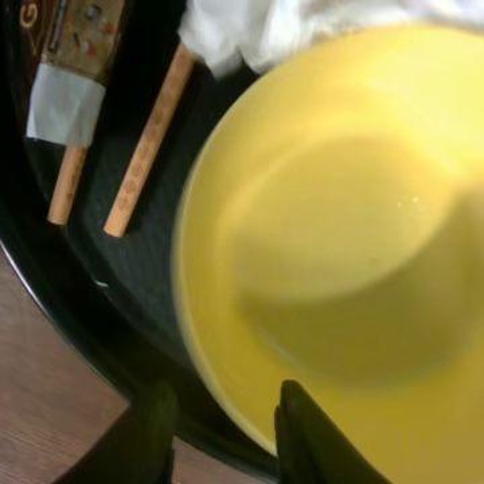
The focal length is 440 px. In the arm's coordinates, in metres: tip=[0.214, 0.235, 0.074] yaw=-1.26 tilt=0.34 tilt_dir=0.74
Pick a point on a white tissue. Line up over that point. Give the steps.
White tissue: pixel (257, 31)
Where the gripper would land: (237, 349)
Gap right in the picture: about 0.003 m
Gap up in the picture: about 0.089 m
Picture right, in the arm's axes = (cos(yaw), sin(yaw)) = (cos(-1.26), sin(-1.26)) = (0.306, -0.952)
Picture up, in the arm's axes = (-sin(yaw), cos(yaw)) = (0.952, 0.306)
Move = gap right * picture right + gap up * picture up = 0.003 * (0.306, -0.952) + 0.089 * (0.952, 0.306) = (0.086, 0.024) m
Target = tip + move = (0.214, 0.235) + (0.086, 0.024) = (0.300, 0.259) m
Length of the move = sqrt(0.086^2 + 0.024^2) = 0.089 m
Already lined up (within 0.02 m)? 0.089 >= 0.02, so no
